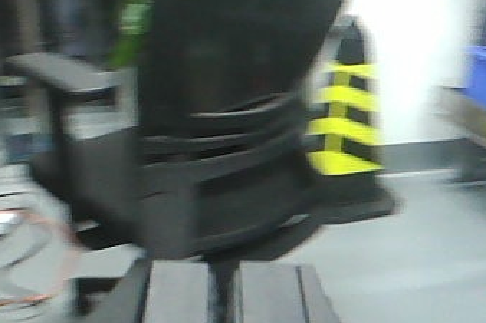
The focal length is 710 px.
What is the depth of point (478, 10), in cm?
228.1
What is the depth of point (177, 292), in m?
0.105
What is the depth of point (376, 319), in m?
1.669
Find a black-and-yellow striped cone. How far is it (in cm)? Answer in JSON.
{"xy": [344, 125], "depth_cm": 216.1}
